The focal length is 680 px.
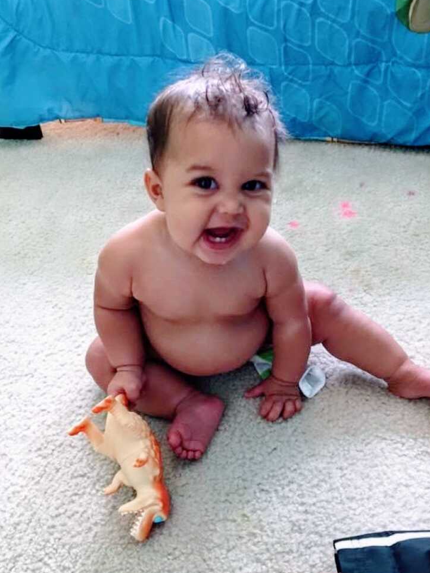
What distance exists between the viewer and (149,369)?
2.61 feet

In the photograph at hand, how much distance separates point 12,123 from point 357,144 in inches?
27.7

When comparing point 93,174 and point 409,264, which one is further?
point 93,174

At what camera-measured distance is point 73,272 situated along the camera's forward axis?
1036 mm

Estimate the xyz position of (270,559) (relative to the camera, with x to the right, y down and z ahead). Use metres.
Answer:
(0.05, 0.25, 0.63)

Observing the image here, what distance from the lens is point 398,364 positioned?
0.78 m

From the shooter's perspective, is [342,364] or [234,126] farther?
[342,364]

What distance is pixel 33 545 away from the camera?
652 millimetres

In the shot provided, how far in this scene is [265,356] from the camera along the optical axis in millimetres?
828

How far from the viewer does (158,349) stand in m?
0.79

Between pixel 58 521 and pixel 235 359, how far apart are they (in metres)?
0.26

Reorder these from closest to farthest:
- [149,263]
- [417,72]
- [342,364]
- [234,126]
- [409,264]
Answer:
[234,126] < [149,263] < [342,364] < [409,264] < [417,72]

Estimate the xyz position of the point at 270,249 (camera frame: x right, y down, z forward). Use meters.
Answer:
(0.06, -0.04, 0.72)

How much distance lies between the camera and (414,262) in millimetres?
1006

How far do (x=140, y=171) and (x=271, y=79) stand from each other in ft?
1.00

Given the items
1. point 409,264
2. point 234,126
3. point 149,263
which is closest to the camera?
point 234,126

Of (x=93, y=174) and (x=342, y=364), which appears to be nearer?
(x=342, y=364)

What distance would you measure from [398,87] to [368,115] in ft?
0.24

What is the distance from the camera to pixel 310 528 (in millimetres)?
652

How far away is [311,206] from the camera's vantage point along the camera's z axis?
117 cm

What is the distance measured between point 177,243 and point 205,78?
0.16m

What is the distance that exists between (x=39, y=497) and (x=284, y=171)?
0.78 m

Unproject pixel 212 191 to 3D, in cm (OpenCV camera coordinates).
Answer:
(0, -9, 62)
